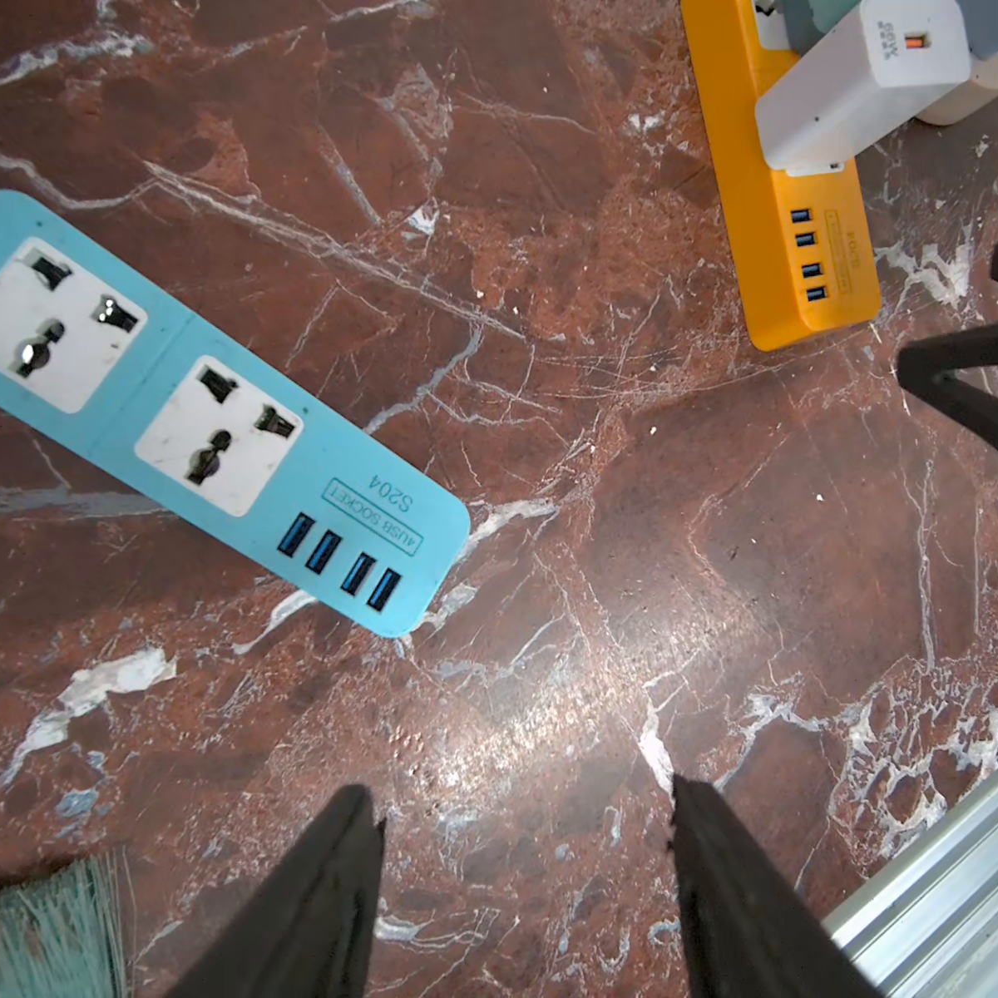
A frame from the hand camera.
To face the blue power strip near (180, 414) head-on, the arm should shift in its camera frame up.
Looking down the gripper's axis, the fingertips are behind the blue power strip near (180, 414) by 92 millimetres.
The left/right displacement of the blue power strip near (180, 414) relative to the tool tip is 99 millimetres left.
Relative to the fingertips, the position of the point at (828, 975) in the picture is lower.
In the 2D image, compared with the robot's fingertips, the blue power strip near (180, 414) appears higher.
